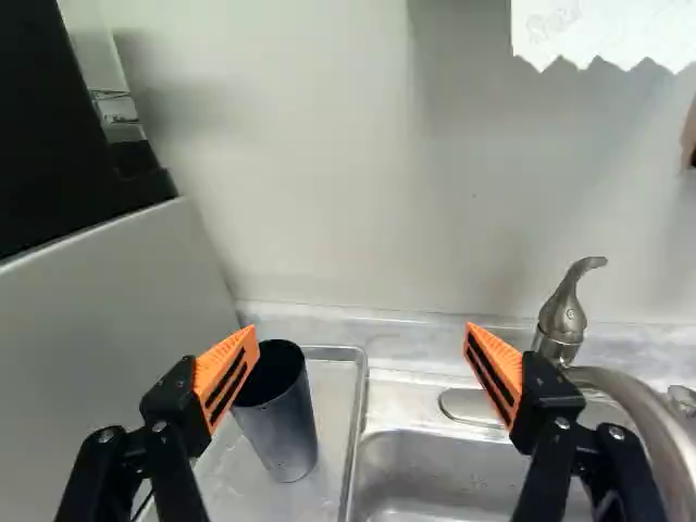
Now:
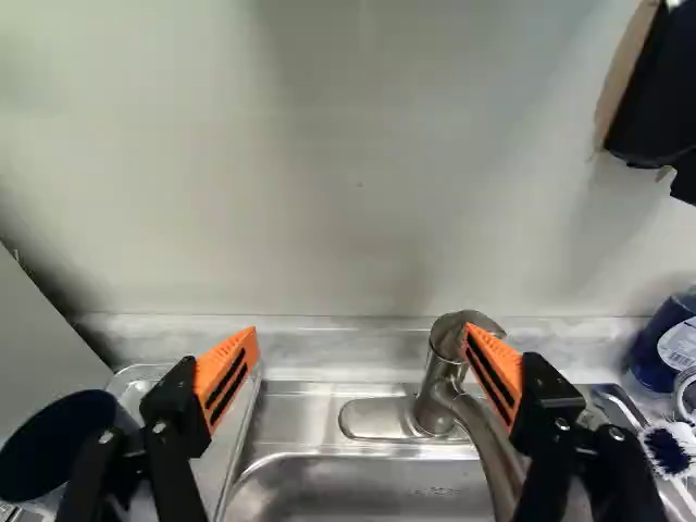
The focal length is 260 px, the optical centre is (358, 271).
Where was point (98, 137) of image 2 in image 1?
[285, 163]
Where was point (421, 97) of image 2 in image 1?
[534, 129]
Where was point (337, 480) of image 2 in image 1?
[437, 460]
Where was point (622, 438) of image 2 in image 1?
on the gripper
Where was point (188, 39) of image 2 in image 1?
[367, 97]
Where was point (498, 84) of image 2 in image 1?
[598, 118]
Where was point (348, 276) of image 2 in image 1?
[451, 275]
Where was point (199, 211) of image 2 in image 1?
[342, 218]
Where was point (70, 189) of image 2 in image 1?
[252, 200]
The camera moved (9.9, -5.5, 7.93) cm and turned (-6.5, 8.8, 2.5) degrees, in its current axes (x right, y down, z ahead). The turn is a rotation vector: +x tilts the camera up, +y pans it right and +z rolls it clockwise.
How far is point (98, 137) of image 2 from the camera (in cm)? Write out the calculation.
Same point in image 1: (285, 163)
Lens distortion: too large to triangulate
Depth by eye ≈ 26.0 cm
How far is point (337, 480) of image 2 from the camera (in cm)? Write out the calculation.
Same point in image 1: (437, 460)
Lens distortion: small
With the camera's turn undone = (437, 460) rotated by (6.5, -8.8, -2.5) degrees = (398, 410)
Disparity in y = 410 - 480 = -70 px
Pixels from centre = 410 - 271 = 139 px
Depth = (focal length · move down - pixels from centre · move ahead) / disparity = (260 · (-5.5) - 139 · 7.93) / (-70) = (-1430 - 1102.27) / (-70) = -2532.27 / (-70) = 36.2 cm
